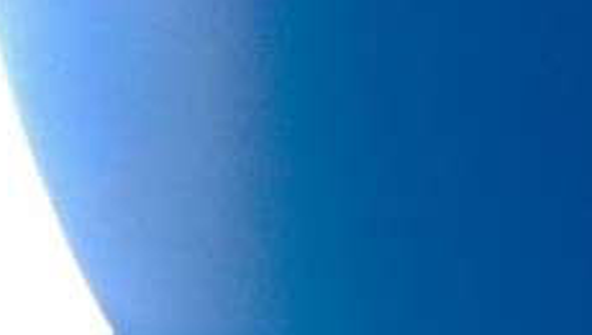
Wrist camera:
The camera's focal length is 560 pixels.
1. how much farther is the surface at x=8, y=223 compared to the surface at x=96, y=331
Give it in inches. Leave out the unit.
1.3
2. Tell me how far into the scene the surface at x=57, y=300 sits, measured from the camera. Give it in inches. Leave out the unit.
7.7
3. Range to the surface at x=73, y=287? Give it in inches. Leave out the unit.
7.8
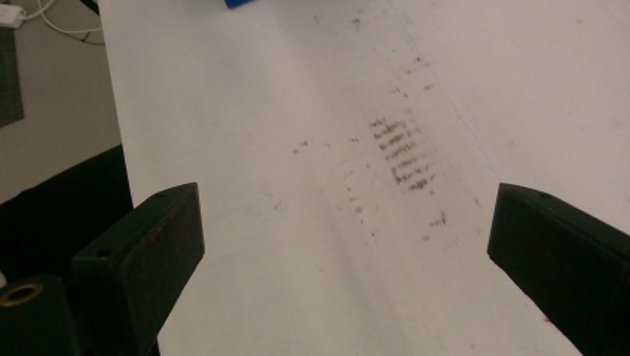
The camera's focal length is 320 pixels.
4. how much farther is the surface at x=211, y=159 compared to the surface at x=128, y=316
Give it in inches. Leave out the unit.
9.2
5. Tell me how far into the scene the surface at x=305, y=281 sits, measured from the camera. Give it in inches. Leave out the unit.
10.0
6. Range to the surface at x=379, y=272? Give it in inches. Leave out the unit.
9.9
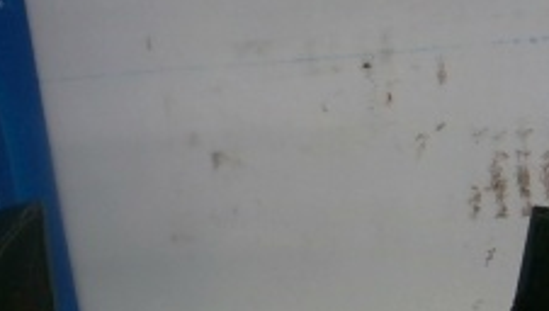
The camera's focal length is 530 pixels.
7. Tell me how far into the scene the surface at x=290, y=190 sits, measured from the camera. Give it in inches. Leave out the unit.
9.5
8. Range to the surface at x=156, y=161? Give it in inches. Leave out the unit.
9.3
